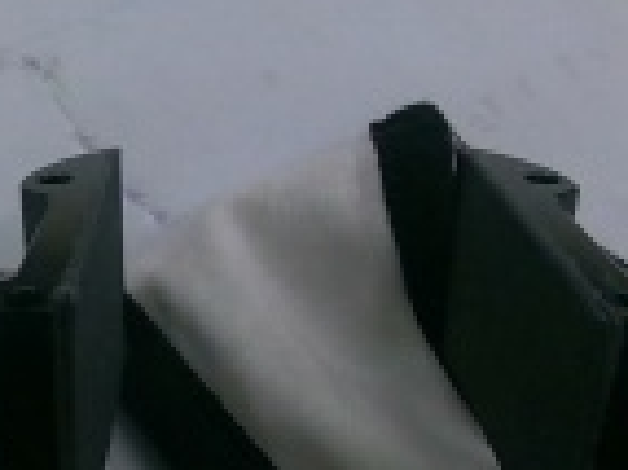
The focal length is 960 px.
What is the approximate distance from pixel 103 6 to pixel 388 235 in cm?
5.9

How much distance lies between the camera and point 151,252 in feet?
0.364

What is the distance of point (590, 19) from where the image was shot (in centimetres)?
15.1

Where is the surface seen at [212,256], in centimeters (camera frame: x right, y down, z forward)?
(-1.2, 0.2, 10.6)

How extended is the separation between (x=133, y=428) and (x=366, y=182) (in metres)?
0.039

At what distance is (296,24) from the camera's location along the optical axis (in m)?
0.141

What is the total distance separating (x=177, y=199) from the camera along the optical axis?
124 millimetres

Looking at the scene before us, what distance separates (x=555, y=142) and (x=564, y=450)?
0.221 ft

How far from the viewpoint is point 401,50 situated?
14.2 cm

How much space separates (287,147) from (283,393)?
43 millimetres

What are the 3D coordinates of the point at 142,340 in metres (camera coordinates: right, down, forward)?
(-0.018, 0.011, 0.099)

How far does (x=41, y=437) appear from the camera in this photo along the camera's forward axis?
0.243 ft

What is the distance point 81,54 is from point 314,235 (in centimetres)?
4.8

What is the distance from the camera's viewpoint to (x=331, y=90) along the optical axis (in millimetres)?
137

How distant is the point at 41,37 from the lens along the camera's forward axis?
132mm

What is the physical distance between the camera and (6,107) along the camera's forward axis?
0.126 metres

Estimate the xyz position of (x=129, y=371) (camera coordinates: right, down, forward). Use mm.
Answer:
(-19, 14, 98)
